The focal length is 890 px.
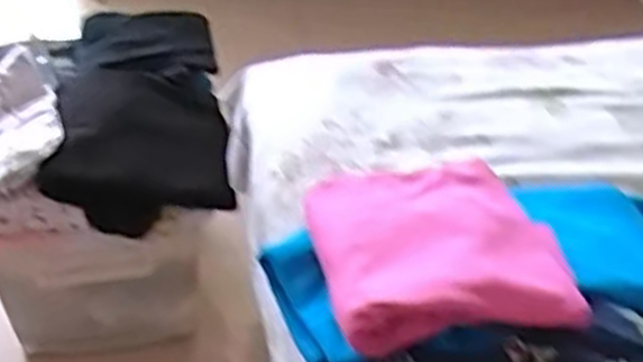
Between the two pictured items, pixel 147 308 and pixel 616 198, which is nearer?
pixel 616 198

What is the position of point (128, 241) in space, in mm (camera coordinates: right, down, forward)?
(-244, 76, 1094)

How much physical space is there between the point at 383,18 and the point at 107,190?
50.23 inches

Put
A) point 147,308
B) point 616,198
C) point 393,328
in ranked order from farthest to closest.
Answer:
point 147,308 → point 616,198 → point 393,328

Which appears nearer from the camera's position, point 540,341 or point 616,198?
point 540,341

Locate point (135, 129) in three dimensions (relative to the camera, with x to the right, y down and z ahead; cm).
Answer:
(-24.6, -6.8, 115.0)

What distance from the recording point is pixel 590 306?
66.8cm

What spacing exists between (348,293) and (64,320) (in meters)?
0.706

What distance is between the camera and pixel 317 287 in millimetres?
722

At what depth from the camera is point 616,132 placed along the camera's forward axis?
3.246 ft

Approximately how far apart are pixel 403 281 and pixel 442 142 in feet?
1.061

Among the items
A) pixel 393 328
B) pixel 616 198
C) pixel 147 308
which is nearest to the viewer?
pixel 393 328

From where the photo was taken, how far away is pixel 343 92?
3.377ft

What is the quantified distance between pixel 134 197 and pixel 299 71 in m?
0.267

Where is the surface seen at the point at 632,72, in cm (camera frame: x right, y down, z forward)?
(34.9, -12.2, 109.6)

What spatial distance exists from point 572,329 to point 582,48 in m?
0.569

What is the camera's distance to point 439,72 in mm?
1060

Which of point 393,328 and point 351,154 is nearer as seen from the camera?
point 393,328

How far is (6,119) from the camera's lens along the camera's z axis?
1.154 meters

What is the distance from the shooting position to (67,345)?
127.9cm

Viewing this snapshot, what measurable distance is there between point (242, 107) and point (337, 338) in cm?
51.1

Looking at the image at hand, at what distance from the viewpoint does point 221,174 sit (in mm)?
1157

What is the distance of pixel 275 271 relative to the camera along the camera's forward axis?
2.446 ft
